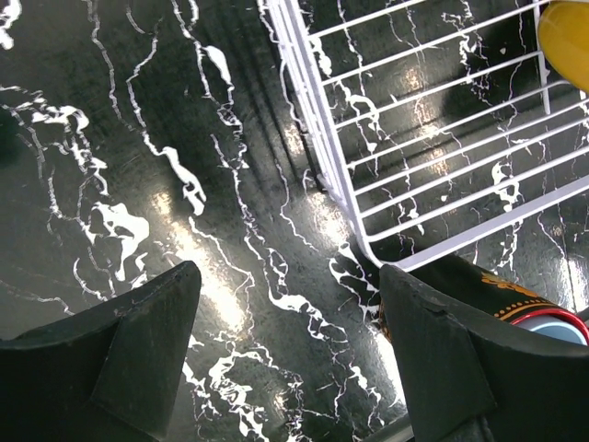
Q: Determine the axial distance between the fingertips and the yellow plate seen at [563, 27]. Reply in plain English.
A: It's 0.173 m.
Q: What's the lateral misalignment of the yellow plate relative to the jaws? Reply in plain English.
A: Around 0.179 m to the right.
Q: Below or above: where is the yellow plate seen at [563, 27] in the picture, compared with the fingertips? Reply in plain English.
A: In the picture, the yellow plate seen at [563, 27] is above the fingertips.
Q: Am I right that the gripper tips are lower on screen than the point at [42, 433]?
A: No.
